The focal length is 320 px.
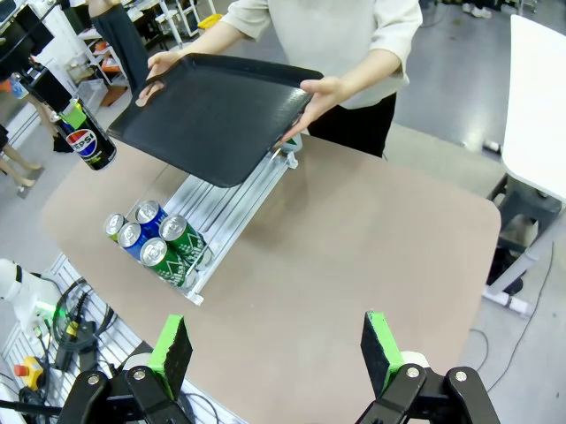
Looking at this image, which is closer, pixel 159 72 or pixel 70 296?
pixel 159 72

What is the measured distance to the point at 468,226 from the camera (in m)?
0.564

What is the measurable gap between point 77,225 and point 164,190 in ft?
0.970

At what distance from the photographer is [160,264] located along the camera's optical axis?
0.493 meters

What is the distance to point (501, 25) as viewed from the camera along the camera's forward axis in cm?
249.1

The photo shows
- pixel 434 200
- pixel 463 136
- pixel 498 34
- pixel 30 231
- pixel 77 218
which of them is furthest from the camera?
pixel 498 34

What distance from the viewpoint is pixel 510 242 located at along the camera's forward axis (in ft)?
4.256

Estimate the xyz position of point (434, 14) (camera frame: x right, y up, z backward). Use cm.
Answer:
(164.8, 222.3, -271.6)

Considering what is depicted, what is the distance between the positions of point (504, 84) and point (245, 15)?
93.09 inches

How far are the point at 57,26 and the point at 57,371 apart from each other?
3.771m

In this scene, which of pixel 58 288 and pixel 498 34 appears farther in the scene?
pixel 498 34

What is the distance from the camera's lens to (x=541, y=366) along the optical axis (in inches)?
42.12

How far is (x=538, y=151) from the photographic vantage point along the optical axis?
24.87 inches

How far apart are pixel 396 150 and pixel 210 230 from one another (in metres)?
1.496

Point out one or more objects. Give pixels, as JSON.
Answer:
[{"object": "wire rack", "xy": [232, 211]}]

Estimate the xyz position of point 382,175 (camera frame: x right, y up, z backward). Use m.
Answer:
(0.211, 0.092, -0.659)

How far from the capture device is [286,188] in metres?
0.688

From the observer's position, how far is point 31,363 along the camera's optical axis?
0.660 m
